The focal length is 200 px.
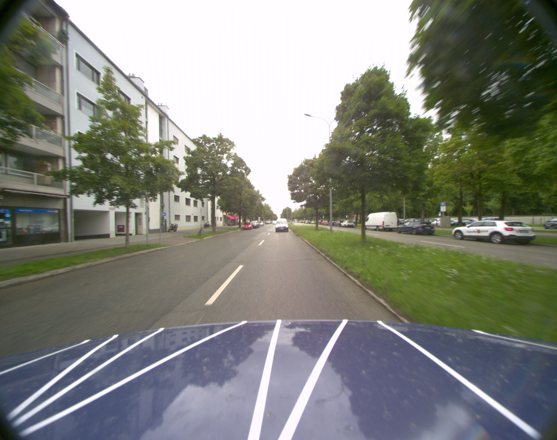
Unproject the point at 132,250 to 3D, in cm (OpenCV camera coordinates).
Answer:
(-810, 157, 1075)

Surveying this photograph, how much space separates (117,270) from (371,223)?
30.2 m

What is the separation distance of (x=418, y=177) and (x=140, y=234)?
81.5ft

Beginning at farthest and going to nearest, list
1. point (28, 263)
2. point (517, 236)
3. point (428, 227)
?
point (428, 227) > point (517, 236) > point (28, 263)

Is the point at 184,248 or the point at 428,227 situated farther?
the point at 428,227

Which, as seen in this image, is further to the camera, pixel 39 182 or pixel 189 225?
pixel 189 225

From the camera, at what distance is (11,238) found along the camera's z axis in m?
10.9

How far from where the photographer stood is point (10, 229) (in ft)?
35.1

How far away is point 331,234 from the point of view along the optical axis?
1508cm

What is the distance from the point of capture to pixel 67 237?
531 inches

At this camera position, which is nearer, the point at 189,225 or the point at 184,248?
the point at 184,248

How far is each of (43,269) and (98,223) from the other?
42.2 feet

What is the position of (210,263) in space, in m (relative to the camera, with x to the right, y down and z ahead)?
(-2.90, 1.71, 8.19)

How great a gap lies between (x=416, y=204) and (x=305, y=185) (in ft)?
177

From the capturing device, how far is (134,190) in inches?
384

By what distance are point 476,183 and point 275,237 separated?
17.6m

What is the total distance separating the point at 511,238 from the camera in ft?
38.8

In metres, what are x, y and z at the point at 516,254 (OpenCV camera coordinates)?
(10.75, 1.45, 8.90)

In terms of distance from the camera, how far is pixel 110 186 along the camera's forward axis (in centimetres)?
933

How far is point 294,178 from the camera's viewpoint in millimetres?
22345

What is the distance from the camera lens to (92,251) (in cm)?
1121

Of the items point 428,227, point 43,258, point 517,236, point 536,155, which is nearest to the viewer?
point 43,258

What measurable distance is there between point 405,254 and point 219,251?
29.5 feet
